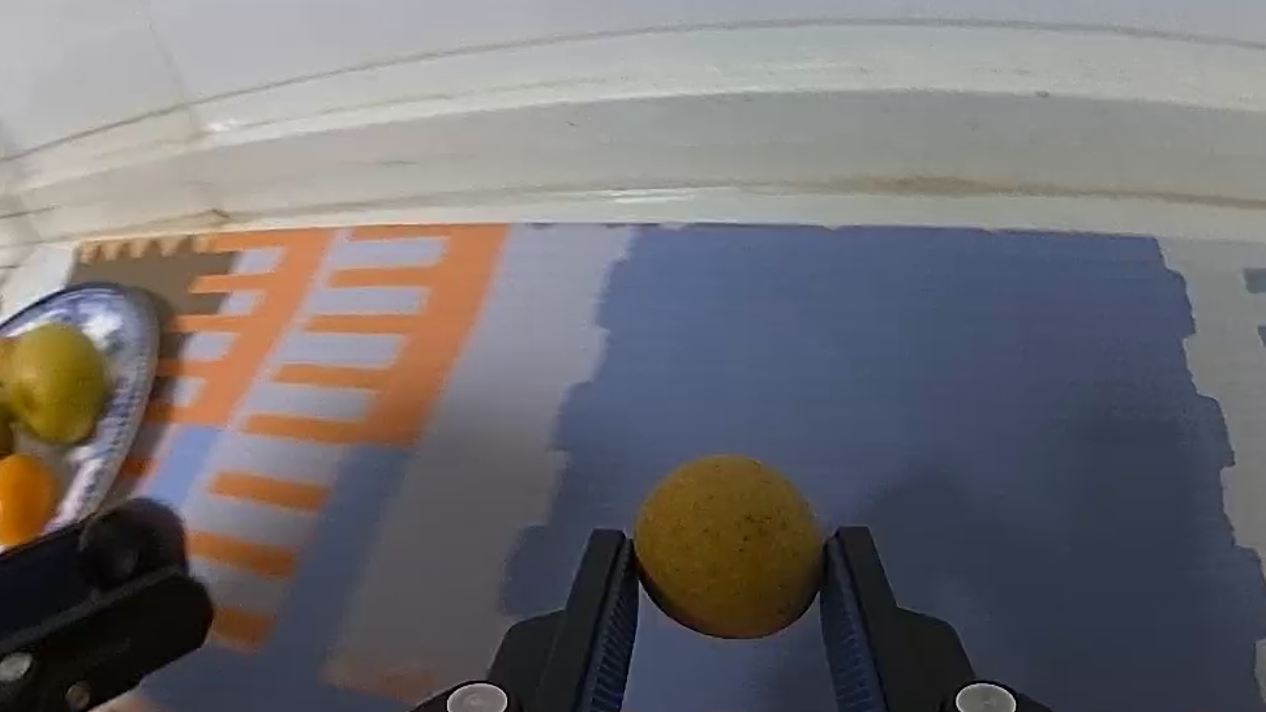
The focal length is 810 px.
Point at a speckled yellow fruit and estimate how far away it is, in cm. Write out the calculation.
Pixel: (726, 541)
Edges: (635, 546), (819, 546)
Size in the image = 819 − 635 = 184 px
Real size ≈ 2.7 cm
Distance = focal length × real size / size in the image = 810 × 2.7 / 184 = 11.9 cm
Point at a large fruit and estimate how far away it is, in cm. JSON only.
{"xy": [52, 376], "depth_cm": 22.9}
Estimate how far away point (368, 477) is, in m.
0.23
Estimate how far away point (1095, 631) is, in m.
0.17
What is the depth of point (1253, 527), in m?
0.18
